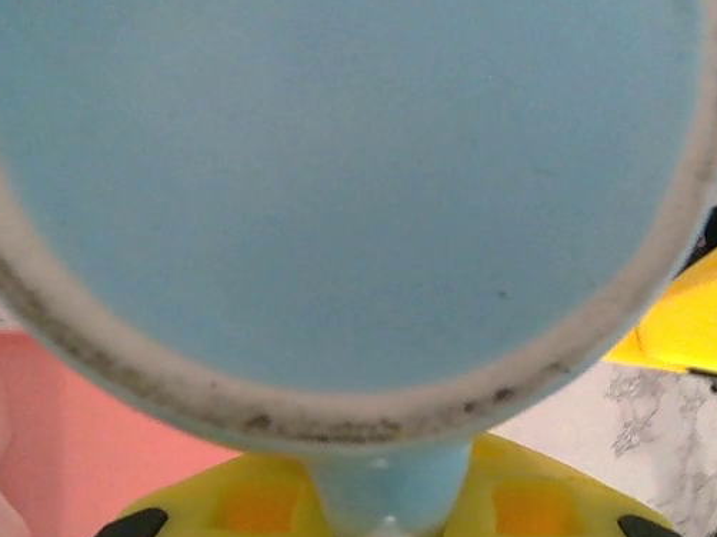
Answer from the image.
In camera coordinates, the spot at pixel 49,176 has a depth of 4.8cm.
The Euclidean distance from the spot at pixel 43,499 to the spot at pixel 590,77 measures 32.4cm.
distance from the spot at pixel 122,492 to the spot at pixel 269,530 is roughly 26.9cm
The distance between the camera and the spot at pixel 122,492 comes out to 30.0cm.
Out of the spot at pixel 269,530 and the spot at pixel 43,362, closest to the camera is the spot at pixel 269,530.
Comparing how far the spot at pixel 43,499 and the spot at pixel 486,497 are from the camera, the farther is the spot at pixel 43,499.
